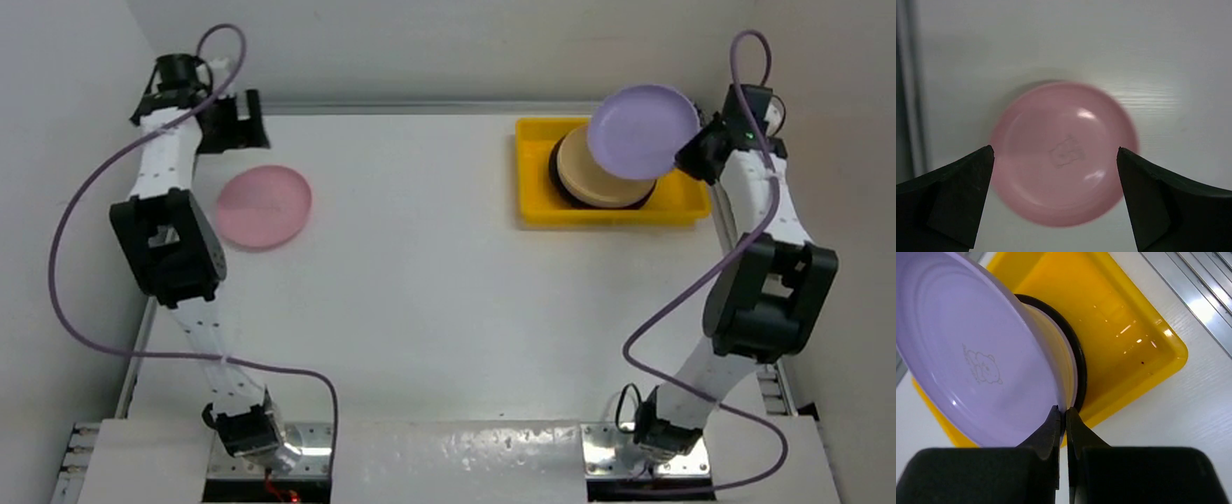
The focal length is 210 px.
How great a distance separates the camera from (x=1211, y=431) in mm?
258

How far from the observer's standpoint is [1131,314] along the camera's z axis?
267 mm

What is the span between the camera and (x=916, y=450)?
1.639 ft

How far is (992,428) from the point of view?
0.223 meters

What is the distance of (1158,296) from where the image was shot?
0.253 meters

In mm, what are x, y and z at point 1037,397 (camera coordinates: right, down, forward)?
(-24, 14, 169)

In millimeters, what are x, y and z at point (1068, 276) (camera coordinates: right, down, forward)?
(1, -147, 288)

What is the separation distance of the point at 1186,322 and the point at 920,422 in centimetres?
56.3

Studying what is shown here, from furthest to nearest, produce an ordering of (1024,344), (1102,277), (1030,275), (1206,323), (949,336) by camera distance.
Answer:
(1030,275) → (1102,277) → (1206,323) → (949,336) → (1024,344)

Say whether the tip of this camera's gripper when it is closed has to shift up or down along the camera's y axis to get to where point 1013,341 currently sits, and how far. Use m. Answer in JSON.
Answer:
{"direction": "up", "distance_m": 0.050}

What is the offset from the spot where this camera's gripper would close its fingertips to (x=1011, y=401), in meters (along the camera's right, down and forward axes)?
(-0.050, -0.002, 0.046)

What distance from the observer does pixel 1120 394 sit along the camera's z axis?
24.9cm

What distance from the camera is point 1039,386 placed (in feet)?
0.530

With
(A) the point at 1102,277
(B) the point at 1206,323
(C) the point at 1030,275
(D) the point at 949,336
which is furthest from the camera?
(C) the point at 1030,275

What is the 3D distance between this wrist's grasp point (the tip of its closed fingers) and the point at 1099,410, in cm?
12.0

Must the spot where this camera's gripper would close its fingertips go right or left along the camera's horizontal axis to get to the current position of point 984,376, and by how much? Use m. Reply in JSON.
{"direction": "left", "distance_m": 0.079}

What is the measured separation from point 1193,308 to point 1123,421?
0.169m

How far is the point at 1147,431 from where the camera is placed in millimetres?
287

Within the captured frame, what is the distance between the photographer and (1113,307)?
27.4cm

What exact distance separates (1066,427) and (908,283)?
0.184 metres

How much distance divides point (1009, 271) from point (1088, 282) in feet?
0.362

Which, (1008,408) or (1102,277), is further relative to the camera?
(1102,277)

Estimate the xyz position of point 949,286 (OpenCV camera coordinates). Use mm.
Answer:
(-93, -73, 160)

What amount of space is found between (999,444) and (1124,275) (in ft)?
0.712

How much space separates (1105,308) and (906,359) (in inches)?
9.52

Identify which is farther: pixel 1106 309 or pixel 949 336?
pixel 1106 309
